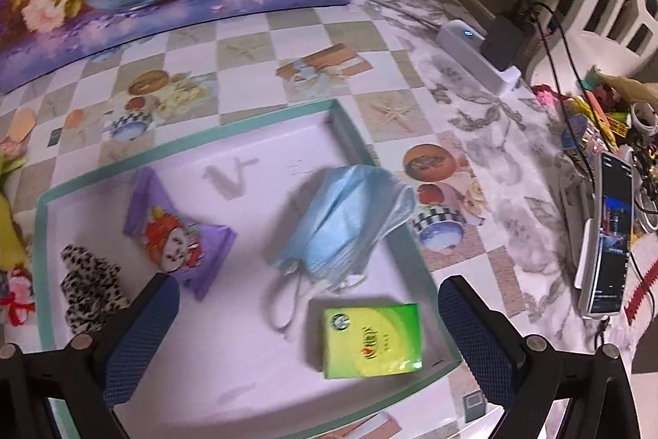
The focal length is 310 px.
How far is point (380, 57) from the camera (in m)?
0.329
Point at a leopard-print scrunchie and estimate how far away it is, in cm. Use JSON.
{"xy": [88, 291], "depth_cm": 17.5}
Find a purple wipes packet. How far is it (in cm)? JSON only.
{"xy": [177, 229], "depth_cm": 18.8}
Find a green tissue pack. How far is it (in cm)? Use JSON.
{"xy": [371, 339], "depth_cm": 17.4}
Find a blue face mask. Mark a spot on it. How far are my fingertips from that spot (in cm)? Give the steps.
Where the fingertips would meet: at (308, 269), depth ≈ 12.9 cm
Blue face mask: at (344, 223), depth ≈ 20.5 cm
Forward = object depth − fingertip depth = 20.5 − 12.9 = 7.6 cm
Right of the fingertips ≈ 2.4 cm
Down from the fingertips ≈ -1.0 cm
Total distance = √(forward² + right² + down²) = √(7.6² + 2.4² + (-1.0)²) = 8.0 cm
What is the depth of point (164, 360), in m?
0.181
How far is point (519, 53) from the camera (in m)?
0.271
